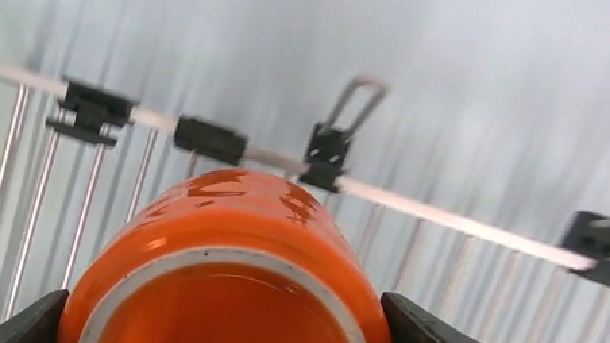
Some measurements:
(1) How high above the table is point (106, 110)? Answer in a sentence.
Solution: Its height is 7.5 cm.
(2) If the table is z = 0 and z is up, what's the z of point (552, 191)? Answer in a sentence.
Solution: It's 0.0 cm up.
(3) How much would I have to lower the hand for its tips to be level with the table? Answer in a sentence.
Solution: The drop is 15.9 cm.
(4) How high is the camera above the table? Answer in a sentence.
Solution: The camera is at 30.5 cm.
